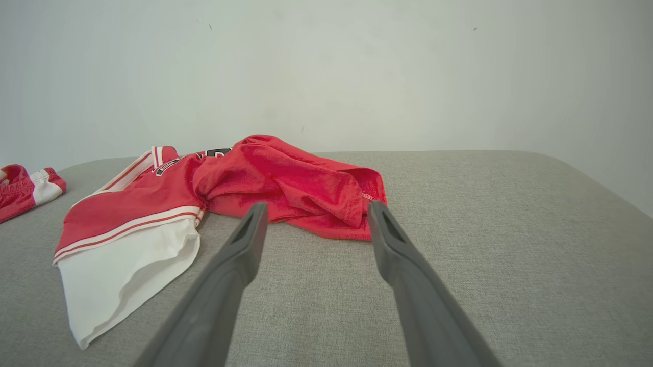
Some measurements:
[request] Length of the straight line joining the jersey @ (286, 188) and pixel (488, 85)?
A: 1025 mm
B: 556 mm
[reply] B
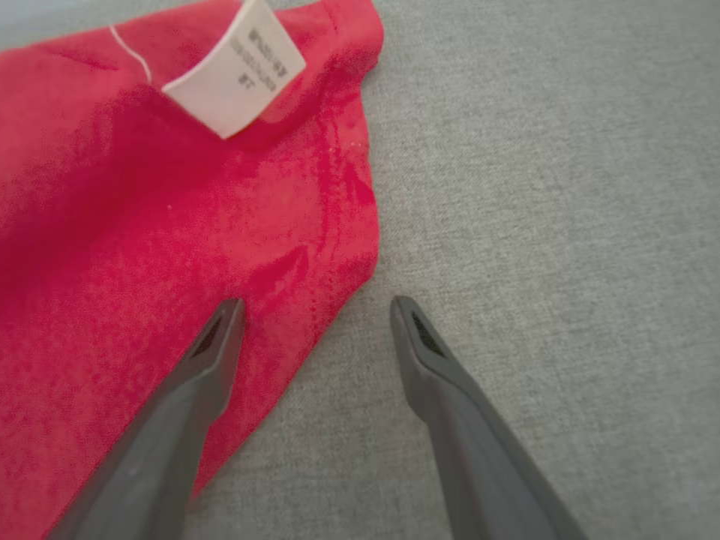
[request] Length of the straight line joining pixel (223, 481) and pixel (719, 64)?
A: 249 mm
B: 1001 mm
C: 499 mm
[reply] A
